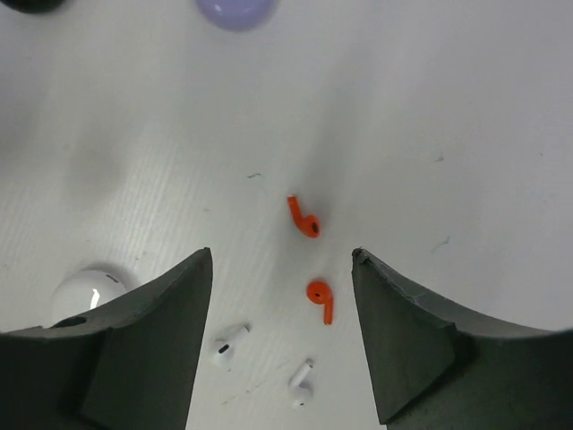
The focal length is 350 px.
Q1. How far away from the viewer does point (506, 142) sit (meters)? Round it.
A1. approx. 0.24 m

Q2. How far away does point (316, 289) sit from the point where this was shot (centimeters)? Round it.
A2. approx. 24 cm

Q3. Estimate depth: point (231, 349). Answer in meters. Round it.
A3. approx. 0.24 m

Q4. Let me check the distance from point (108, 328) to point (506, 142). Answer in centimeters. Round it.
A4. approx. 26 cm

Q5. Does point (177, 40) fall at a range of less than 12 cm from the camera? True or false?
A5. false

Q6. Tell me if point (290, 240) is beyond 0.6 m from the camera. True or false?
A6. false

